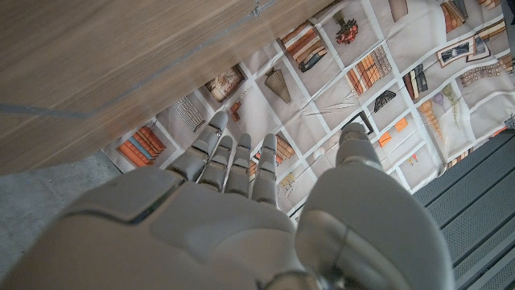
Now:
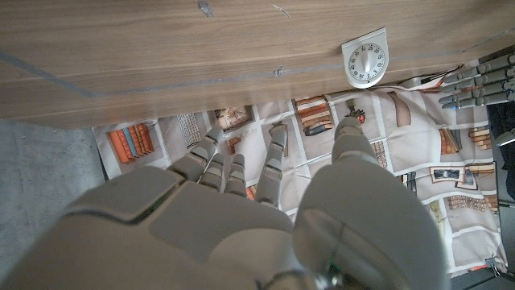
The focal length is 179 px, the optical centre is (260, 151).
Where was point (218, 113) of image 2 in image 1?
[209, 86]
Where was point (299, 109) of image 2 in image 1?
[287, 46]
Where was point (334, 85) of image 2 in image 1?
[316, 4]
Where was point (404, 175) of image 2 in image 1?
[411, 71]
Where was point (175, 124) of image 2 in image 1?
[174, 114]
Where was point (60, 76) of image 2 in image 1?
[53, 107]
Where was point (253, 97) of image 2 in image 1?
[237, 54]
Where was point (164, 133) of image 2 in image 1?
[167, 127]
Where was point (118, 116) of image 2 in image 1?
[119, 128]
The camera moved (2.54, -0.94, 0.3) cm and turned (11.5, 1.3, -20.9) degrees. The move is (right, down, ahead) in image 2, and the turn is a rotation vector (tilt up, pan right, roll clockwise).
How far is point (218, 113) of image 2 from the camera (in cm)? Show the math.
In image 1: (209, 86)
Lens distortion: small, but non-square pixels can throw off triangulation
Depth by eye ≈ 68.5 cm
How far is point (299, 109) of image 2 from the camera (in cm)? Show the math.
In image 1: (287, 46)
Lens distortion: small, but non-square pixels can throw off triangulation
Depth by eye ≈ 72.2 cm
